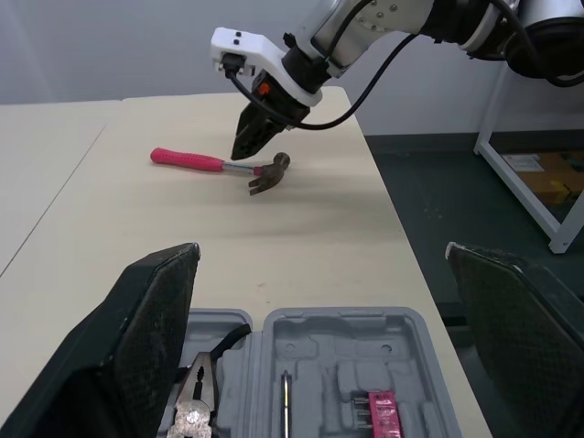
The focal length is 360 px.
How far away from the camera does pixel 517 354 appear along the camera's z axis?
0.071m

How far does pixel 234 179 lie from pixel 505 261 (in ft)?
1.233

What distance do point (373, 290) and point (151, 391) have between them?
26.0 cm

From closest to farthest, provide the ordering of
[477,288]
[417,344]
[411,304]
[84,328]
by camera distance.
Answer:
[84,328]
[477,288]
[417,344]
[411,304]

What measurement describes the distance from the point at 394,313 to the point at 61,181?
42.9 cm

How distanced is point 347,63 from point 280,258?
19.4cm

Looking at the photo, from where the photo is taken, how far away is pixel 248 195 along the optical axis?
408 mm

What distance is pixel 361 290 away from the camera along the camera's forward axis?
0.308m

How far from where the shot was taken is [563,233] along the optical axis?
1161mm

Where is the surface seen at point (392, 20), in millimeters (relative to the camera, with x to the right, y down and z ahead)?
(84, -167, 300)

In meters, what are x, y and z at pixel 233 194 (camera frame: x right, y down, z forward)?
(-0.066, -0.028, 0.411)

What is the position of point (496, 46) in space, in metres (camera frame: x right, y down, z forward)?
(0.174, -0.147, 0.301)

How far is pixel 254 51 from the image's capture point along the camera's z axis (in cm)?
32.1

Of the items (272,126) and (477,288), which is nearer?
(477,288)

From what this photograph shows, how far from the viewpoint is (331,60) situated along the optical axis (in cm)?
33.3

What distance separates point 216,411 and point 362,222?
0.730 ft

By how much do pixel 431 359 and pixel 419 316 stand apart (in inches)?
1.28

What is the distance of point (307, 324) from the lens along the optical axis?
0.271m

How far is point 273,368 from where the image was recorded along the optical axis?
24.4cm

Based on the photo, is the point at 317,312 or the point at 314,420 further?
the point at 317,312

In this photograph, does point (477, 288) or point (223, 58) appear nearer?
point (477, 288)

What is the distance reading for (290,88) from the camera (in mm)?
341

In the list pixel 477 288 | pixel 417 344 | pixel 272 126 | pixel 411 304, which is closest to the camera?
pixel 477 288
